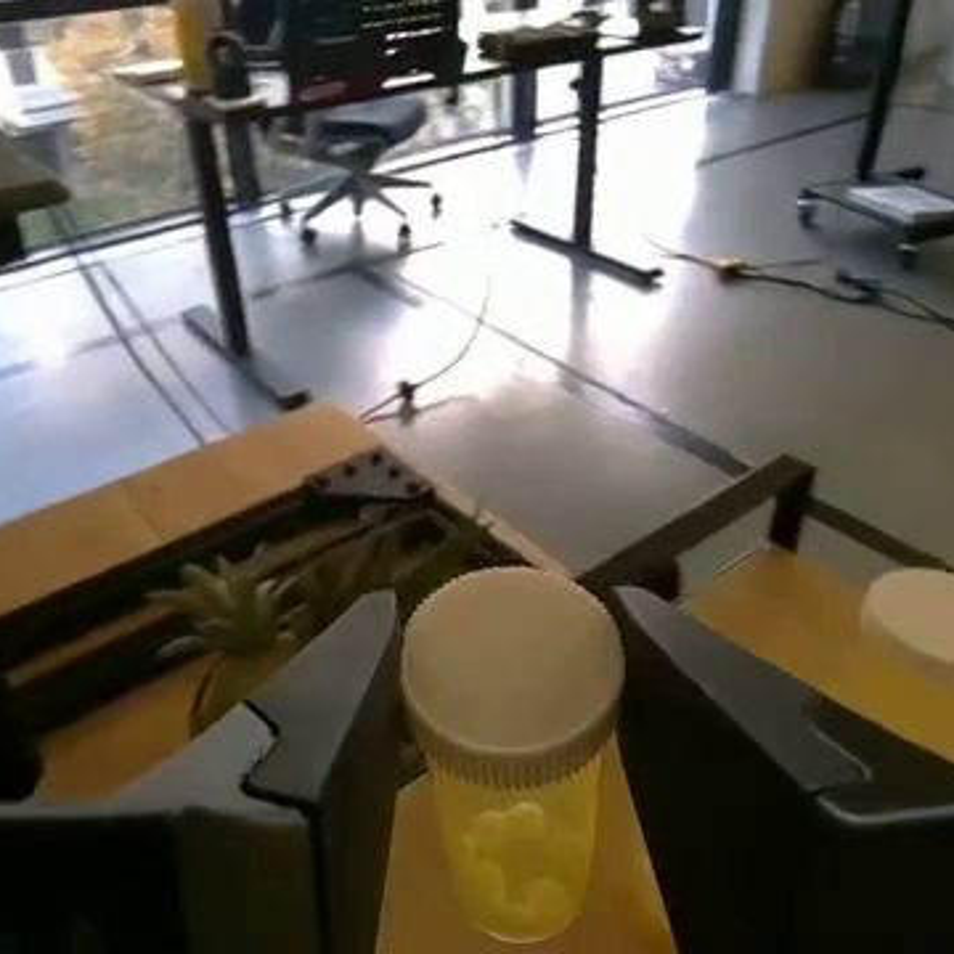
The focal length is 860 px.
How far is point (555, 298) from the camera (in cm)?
285.4
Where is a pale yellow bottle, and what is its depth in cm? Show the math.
Pixel: (512, 645)
Opposite edges: (425, 755), (600, 755)
Apparent size = 600 - 425 = 175 px
True size ~ 1.9 cm
Depth = focal length * true size / apparent size = 860 * 1.9 / 175 = 9.3 cm
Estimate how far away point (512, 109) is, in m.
3.964
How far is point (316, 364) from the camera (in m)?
2.535
